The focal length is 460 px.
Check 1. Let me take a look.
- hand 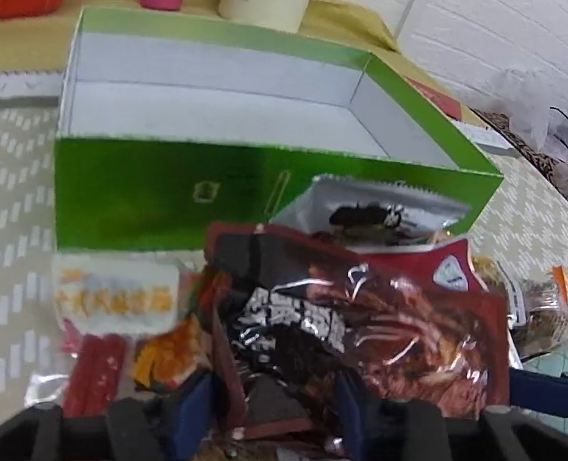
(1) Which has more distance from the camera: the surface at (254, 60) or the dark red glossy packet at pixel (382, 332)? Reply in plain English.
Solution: The surface at (254, 60) is farther.
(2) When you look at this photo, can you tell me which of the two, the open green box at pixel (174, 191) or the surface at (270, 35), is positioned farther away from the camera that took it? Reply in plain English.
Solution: The surface at (270, 35) is the farther one.
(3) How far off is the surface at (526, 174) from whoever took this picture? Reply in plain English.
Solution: The depth is 0.521 m.
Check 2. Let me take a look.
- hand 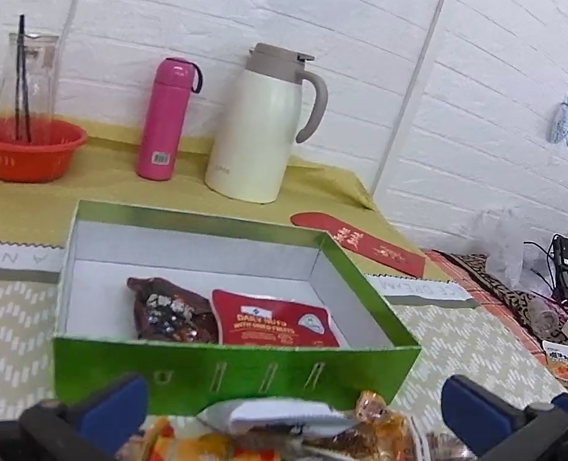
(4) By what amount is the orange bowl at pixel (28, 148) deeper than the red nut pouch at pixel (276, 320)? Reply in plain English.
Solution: My estimate is 0.109 m.
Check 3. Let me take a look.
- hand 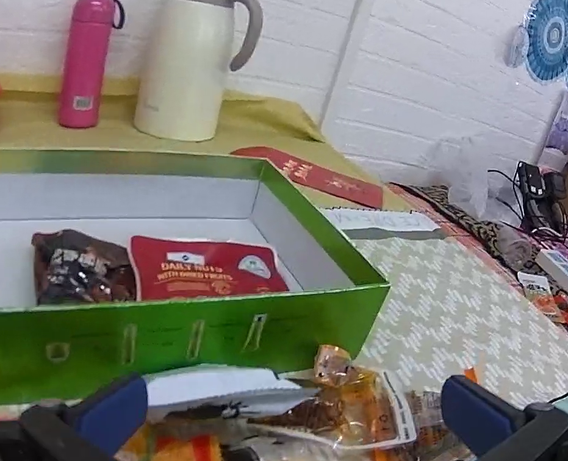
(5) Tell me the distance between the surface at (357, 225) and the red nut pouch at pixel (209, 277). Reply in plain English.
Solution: It's about 0.249 m.
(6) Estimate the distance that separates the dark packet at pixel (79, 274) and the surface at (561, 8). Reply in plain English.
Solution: Roughly 1.369 m in a straight line.
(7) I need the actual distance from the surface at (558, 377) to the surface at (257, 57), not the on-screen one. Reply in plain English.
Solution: Just about 0.681 m.
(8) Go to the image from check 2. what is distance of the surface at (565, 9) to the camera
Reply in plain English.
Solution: It's roughly 0.915 m from the lens.
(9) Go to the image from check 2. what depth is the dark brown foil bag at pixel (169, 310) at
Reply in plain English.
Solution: It's 0.376 m away.
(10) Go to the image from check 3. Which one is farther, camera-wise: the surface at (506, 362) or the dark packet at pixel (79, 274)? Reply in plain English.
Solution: I think the surface at (506, 362).
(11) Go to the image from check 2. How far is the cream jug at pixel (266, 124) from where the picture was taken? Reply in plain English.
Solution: 0.710 m.
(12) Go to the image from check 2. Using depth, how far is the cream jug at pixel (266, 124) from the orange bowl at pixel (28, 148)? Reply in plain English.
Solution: My estimate is 0.363 m.
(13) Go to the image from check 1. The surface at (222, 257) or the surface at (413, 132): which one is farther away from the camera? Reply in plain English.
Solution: The surface at (413, 132), it's more distant.
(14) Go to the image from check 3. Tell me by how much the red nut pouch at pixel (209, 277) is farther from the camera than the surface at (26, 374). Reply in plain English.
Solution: 0.129 m, approximately.
